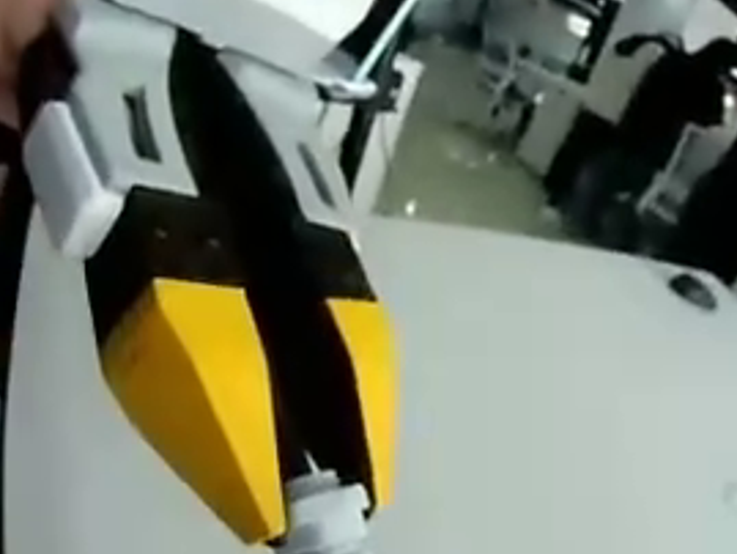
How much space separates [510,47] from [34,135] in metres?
5.33

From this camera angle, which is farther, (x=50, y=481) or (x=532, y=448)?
(x=532, y=448)

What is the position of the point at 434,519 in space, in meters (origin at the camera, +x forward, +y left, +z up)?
(0.328, -0.042, -0.145)

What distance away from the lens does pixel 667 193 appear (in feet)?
8.66

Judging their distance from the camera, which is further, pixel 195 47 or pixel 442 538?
pixel 442 538

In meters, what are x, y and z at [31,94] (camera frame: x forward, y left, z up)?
(0.108, 0.072, 0.043)

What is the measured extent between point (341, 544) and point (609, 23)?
5.31 metres

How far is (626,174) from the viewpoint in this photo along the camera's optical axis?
9.382 ft

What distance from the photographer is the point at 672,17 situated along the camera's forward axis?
158.33 inches

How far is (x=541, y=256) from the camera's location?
0.76 m

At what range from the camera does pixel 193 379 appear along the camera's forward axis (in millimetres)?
89

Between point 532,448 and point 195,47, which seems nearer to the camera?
point 195,47

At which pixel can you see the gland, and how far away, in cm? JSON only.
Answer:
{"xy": [324, 547], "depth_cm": 9.5}

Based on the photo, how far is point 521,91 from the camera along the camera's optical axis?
14.450 feet

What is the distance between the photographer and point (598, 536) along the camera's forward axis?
1.170 ft

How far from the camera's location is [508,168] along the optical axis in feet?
12.93

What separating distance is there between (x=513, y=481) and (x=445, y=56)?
16.478 ft

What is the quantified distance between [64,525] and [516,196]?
3497 millimetres
